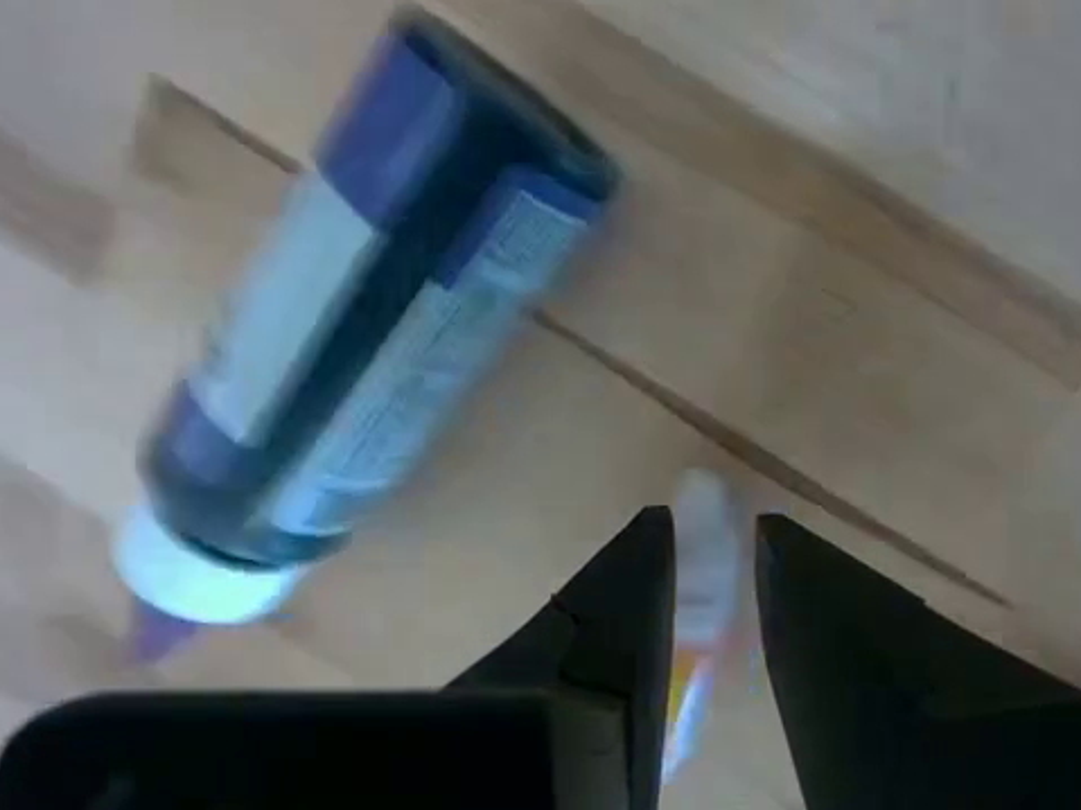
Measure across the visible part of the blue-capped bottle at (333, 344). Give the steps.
Real size ≈ 3.2 cm
Opposite edges: (241, 288), (450, 415)
Size in the image = sqrt((450 - 241)^2 + (415 - 288)^2) = 245 px
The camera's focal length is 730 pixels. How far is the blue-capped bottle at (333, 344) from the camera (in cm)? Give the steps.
Distance from the camera = focal length * real size / size in the image = 730 * 3.2 / 245 = 9.5 cm
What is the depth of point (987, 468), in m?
0.118
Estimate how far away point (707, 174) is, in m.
0.117
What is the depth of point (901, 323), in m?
0.116
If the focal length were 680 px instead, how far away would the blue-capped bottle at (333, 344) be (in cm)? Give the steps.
Distance from the camera = focal length * real size / size in the image = 680 * 3.2 / 245 = 8.9 cm
